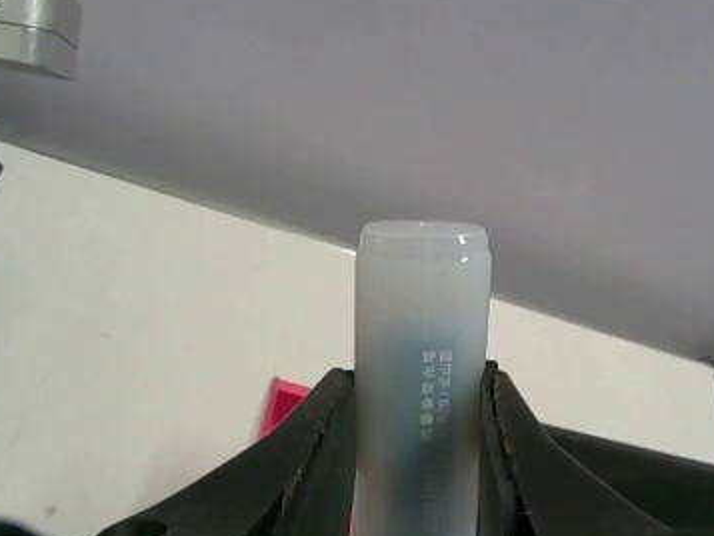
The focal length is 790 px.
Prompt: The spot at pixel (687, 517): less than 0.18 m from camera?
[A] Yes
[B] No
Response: B

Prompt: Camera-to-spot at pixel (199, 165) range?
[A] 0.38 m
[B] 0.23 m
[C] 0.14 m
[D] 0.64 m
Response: D

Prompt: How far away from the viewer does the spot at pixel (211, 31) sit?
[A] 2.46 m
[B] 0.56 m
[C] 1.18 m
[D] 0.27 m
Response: B

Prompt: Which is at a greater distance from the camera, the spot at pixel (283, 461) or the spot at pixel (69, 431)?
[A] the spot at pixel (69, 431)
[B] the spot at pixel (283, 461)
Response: A

